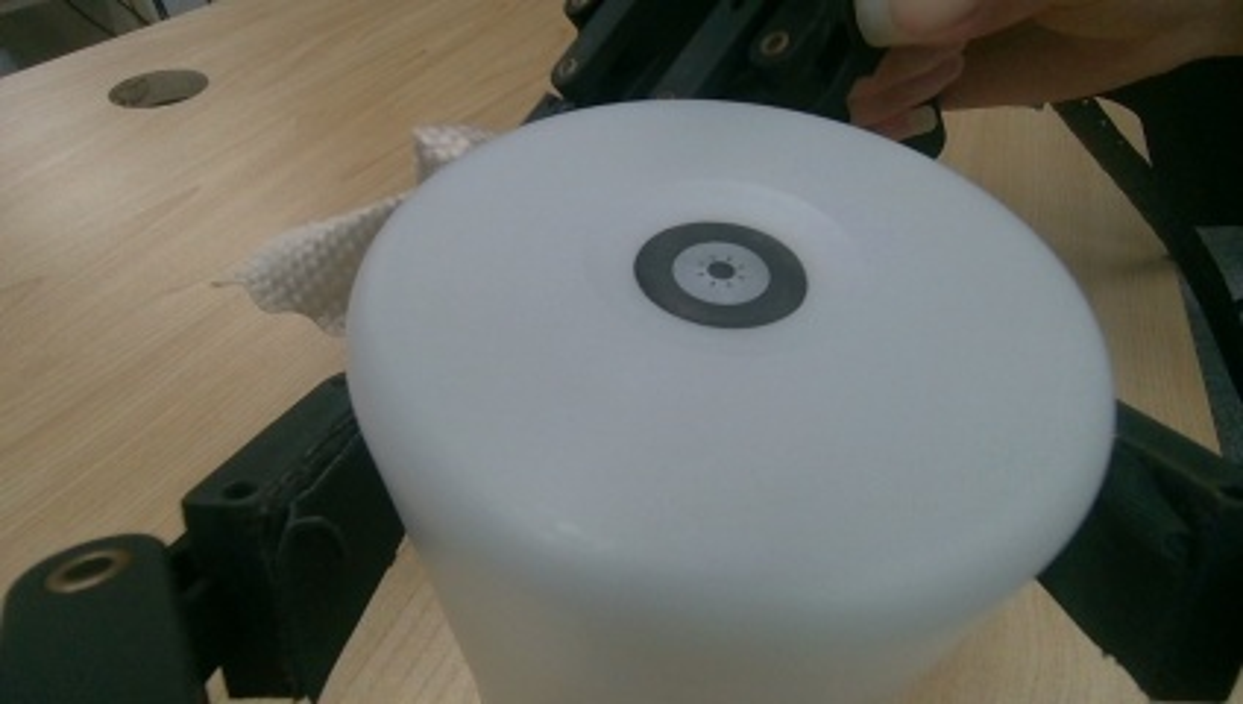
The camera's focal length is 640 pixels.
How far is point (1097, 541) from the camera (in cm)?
6.6
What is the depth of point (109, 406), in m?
0.204
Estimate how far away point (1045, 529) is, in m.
0.048
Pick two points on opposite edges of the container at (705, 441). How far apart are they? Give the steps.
Actual size ≈ 6.6 cm
Edge pixels: (353, 401), (1112, 401)
Apparent size = 1112 − 353 = 759 px
